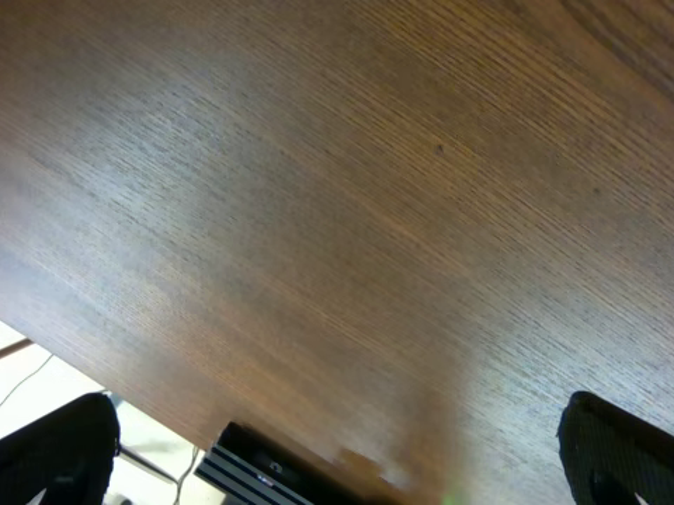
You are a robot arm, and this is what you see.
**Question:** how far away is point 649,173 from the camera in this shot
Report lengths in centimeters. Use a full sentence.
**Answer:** Point 649,173 is at a depth of 17.5 cm.

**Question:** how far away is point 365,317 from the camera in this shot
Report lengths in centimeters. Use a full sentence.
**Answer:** Point 365,317 is at a depth of 25.4 cm.

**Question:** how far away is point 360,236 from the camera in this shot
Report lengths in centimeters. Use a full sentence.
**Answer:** Point 360,236 is at a depth of 23.0 cm.

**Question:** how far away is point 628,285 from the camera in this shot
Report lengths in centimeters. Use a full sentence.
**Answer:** Point 628,285 is at a depth of 20.0 cm.

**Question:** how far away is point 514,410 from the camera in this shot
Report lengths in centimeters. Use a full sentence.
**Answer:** Point 514,410 is at a depth of 25.5 cm.

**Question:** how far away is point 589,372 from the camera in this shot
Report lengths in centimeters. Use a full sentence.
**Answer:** Point 589,372 is at a depth of 22.8 cm.

